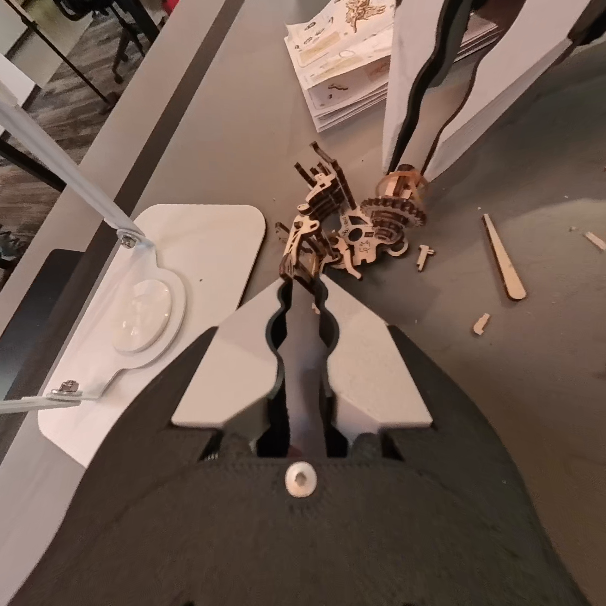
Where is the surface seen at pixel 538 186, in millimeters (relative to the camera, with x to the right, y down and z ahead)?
(135, -67, 146)

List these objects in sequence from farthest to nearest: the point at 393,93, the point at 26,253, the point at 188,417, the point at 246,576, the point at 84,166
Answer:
the point at 84,166
the point at 26,253
the point at 393,93
the point at 188,417
the point at 246,576

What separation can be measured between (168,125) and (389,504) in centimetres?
42.6

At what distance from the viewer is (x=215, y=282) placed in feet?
0.66

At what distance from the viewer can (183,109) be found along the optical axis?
325 mm

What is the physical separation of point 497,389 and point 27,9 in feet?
22.12

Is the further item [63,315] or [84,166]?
[84,166]

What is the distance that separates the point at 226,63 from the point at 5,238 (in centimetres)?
127.4

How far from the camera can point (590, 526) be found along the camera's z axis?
98 millimetres

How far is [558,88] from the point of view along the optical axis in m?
0.16

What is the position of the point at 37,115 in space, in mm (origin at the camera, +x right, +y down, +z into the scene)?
(-3040, -2145, 2914)

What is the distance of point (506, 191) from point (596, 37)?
0.208 ft

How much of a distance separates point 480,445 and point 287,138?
26.2 cm

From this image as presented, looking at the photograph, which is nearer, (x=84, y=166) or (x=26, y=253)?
(x=26, y=253)

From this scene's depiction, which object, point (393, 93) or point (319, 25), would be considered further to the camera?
point (319, 25)

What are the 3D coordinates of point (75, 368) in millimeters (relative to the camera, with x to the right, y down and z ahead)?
(-199, 57, 222)

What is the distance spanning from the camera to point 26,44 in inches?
124.05

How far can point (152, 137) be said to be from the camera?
328 millimetres

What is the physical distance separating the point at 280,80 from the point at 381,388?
33.2cm

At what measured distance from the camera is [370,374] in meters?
0.07

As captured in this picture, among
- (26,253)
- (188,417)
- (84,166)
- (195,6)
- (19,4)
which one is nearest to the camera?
(188,417)

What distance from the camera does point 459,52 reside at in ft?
0.63

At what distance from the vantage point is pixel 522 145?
0.16 metres
